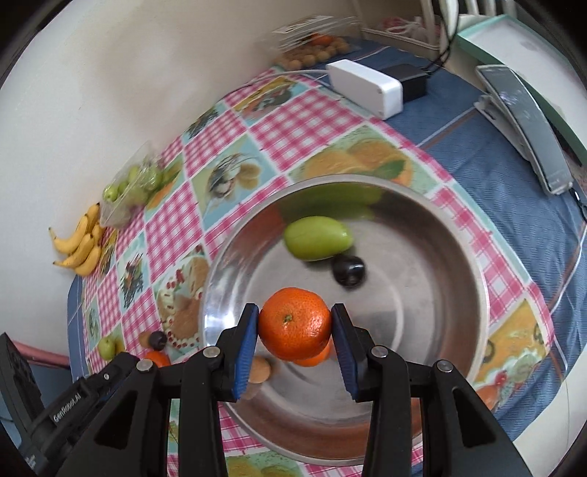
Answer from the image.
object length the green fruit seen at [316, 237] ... 50 millimeters.
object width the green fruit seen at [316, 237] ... 34 millimeters.
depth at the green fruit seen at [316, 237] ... 170 millimeters.
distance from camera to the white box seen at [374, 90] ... 188 millimeters.
